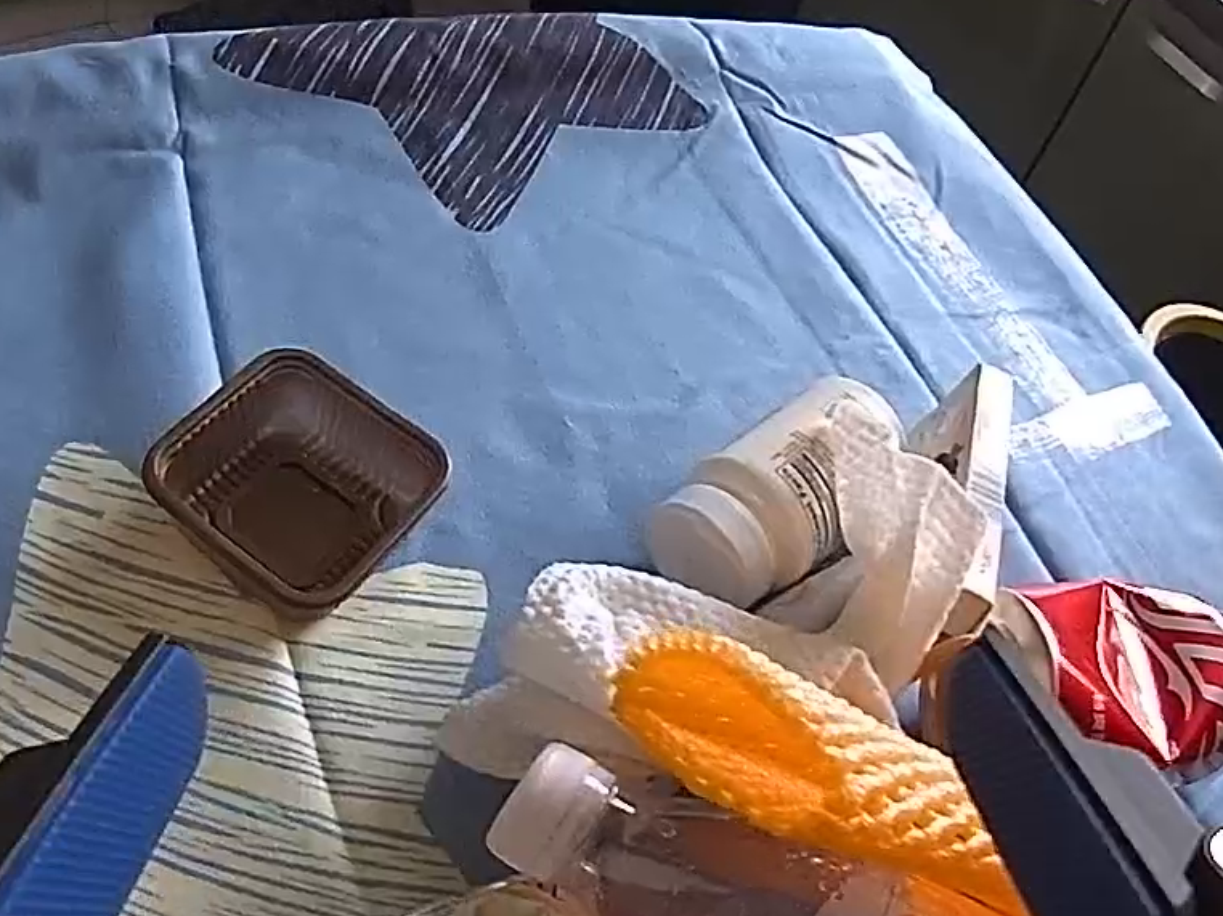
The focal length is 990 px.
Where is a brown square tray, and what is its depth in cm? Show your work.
Pixel: (291, 474)
Opposite edges: (211, 397), (384, 552)
Apparent span = sqrt((384 - 211)^2 + (552 - 397)^2) = 232 px
Physical span: about 6.8 cm
Depth = focal length * physical span / apparent span = 990 * 6.8 / 232 = 29.0 cm
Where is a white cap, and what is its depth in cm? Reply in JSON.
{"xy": [567, 793], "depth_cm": 20.7}
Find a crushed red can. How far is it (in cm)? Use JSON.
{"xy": [1156, 669], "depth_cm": 25.8}
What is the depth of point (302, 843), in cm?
22.3
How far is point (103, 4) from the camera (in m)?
1.586
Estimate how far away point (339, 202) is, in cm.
37.5
